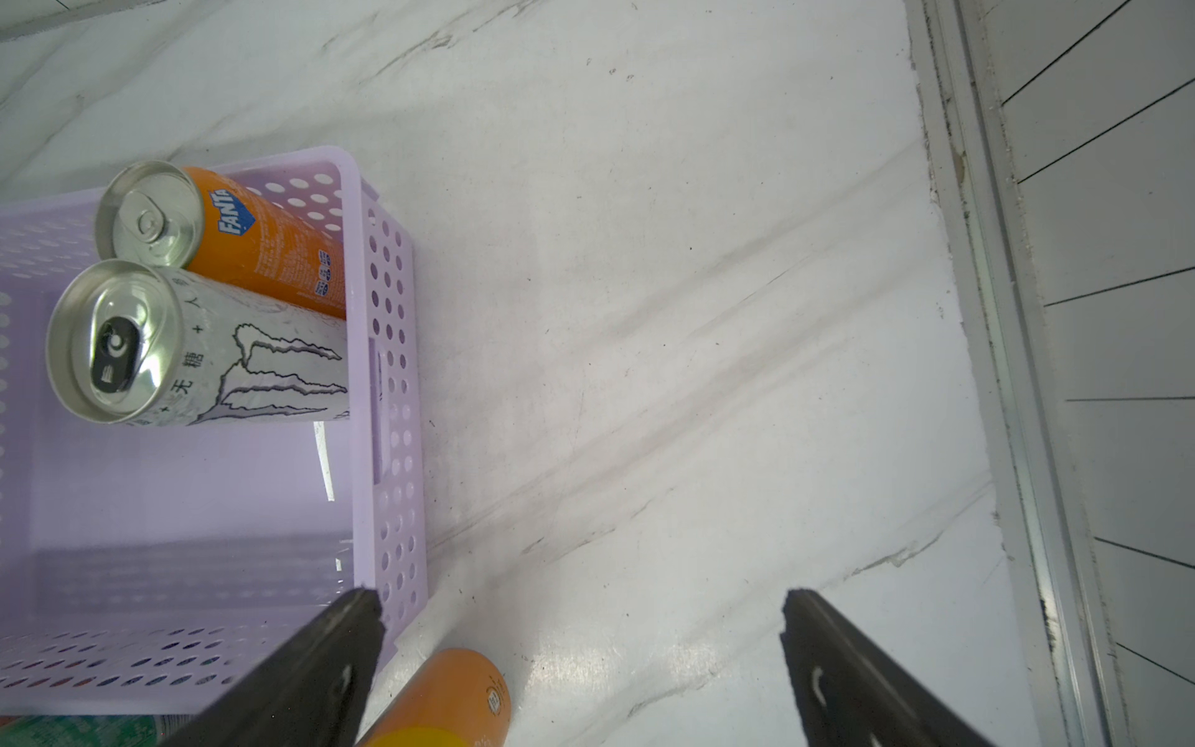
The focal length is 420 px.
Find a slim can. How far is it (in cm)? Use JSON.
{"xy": [168, 348], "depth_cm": 14.5}
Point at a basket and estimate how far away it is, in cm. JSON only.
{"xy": [180, 540], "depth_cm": 29.7}
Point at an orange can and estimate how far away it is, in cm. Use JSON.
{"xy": [450, 709], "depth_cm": 20.7}
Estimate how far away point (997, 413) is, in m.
0.24
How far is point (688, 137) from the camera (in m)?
0.28
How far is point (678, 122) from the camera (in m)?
0.28
